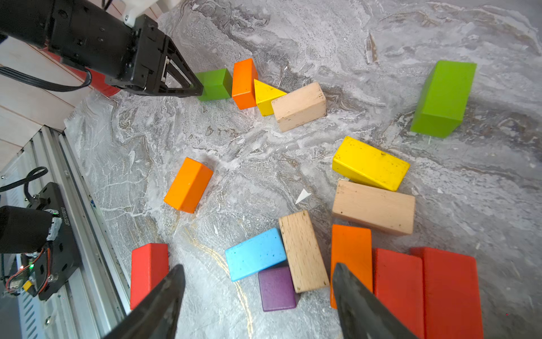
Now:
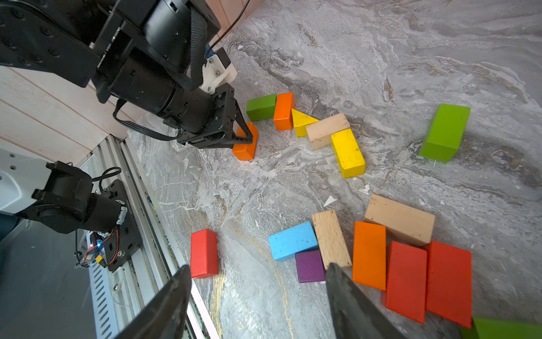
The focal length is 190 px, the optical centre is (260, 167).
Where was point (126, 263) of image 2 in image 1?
[62, 288]
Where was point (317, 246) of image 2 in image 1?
[285, 261]
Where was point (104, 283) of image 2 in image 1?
[36, 316]
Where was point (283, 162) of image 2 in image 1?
[246, 149]
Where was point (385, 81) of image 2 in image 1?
[368, 38]
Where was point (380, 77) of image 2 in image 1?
[362, 34]
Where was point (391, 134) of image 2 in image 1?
[375, 105]
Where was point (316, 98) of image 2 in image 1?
[285, 65]
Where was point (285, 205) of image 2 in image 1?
[249, 204]
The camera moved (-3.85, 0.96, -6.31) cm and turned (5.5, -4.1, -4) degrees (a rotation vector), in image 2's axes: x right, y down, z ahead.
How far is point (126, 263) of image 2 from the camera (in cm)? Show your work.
Same point in image 1: (62, 288)
Lens distortion: small, but non-square pixels can throw off triangulation
Estimated depth ≈ 34.5 cm
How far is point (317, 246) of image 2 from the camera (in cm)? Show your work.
Same point in image 1: (285, 261)
Lens distortion: small, but non-square pixels can throw off triangulation
Estimated depth ≈ 22.6 cm
